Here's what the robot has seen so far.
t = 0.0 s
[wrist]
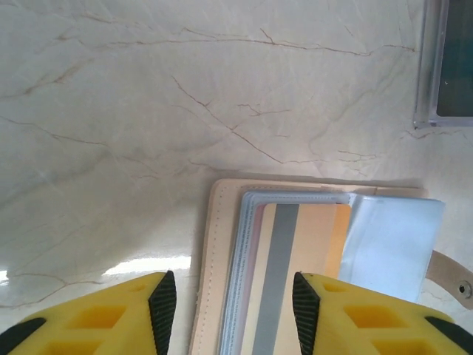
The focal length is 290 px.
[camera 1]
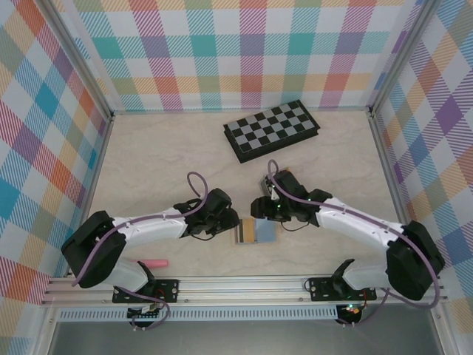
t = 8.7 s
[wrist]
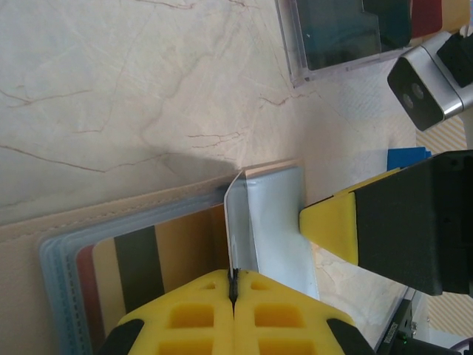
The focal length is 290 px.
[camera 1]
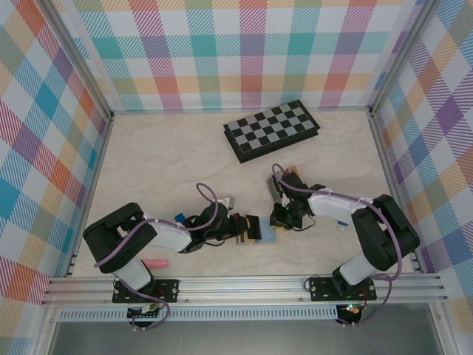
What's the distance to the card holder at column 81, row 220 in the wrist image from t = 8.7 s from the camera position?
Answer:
0.081 m.
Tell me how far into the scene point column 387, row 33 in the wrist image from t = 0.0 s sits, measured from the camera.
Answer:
0.149 m.
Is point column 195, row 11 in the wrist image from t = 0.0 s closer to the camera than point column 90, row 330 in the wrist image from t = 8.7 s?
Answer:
No.
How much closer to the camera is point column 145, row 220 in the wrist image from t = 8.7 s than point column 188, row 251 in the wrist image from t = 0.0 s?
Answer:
0.024 m.
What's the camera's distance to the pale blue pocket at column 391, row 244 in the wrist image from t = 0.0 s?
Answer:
0.169 m.
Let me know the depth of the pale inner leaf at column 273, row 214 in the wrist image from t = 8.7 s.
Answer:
0.151 m.
